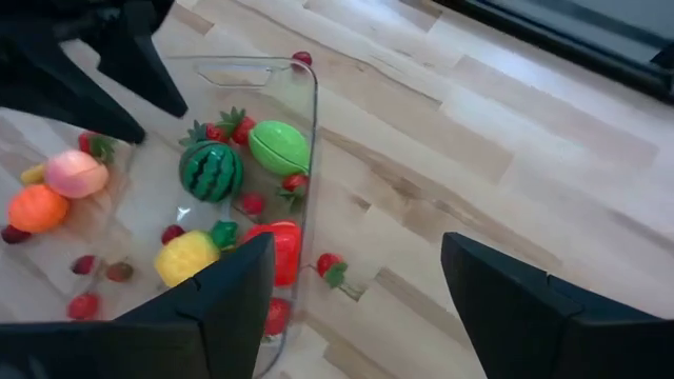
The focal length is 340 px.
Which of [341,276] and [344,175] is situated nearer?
[341,276]

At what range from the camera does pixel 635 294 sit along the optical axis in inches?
11.90

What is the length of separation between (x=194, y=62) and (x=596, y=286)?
20.06 inches

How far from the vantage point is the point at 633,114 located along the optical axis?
1.189 ft

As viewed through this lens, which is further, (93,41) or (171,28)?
(171,28)

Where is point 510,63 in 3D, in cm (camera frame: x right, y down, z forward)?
(20.4, -14.5, 39.9)

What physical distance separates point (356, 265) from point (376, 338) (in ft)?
0.222

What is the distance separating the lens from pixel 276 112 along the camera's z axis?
1.327 feet

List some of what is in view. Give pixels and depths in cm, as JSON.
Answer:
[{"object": "watermelon", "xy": [212, 171], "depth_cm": 32.5}]

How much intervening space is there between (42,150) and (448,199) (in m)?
0.486

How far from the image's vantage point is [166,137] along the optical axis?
0.407 meters

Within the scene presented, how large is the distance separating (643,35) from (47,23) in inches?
22.02

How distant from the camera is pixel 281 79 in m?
0.420

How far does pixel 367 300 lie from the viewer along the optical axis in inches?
12.70

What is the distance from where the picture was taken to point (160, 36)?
1.528 ft

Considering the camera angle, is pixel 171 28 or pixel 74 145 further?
pixel 171 28

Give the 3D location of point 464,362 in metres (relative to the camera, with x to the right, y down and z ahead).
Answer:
(0.113, 0.153, 0.296)

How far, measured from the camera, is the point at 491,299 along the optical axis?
80 mm
